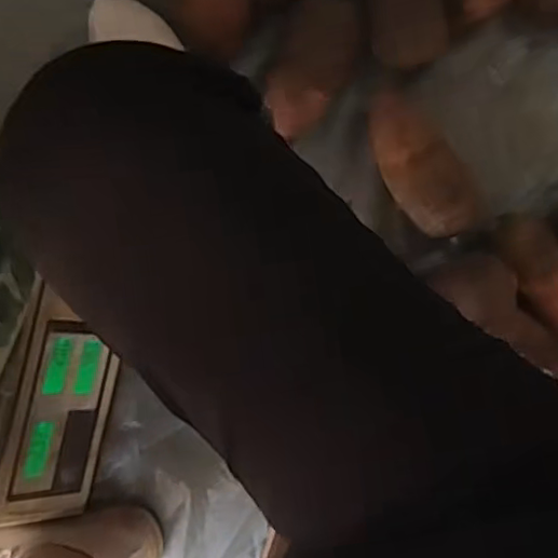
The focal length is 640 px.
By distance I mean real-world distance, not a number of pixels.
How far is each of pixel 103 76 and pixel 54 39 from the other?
471mm

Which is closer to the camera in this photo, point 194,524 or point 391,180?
point 391,180

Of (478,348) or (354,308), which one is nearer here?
(354,308)

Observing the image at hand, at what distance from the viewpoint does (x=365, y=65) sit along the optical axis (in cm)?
63.3

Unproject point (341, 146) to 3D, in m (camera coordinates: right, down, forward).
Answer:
(0.067, -0.141, 0.669)

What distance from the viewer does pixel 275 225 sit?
1.033ft

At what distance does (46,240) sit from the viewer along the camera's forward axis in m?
0.273

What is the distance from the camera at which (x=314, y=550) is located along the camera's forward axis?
0.360 metres

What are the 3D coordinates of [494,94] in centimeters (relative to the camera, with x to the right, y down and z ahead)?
(22.8, -19.5, 66.1)

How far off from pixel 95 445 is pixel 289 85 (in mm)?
420

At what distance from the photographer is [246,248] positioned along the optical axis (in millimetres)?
314

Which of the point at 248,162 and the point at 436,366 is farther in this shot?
the point at 436,366

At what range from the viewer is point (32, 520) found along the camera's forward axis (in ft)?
2.173

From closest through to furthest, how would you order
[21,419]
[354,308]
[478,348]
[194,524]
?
[354,308] < [478,348] < [21,419] < [194,524]

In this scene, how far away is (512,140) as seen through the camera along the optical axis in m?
0.666

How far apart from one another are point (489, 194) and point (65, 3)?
49.2 centimetres

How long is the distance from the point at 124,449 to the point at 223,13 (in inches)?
17.98

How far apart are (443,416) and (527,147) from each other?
408 mm

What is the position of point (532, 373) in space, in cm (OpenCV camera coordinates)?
(15.2, 5.6, 38.3)

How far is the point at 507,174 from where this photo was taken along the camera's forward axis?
668 millimetres

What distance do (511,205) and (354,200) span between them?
0.543 feet

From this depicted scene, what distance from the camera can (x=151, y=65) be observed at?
0.913ft

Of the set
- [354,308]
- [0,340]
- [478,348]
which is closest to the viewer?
[354,308]
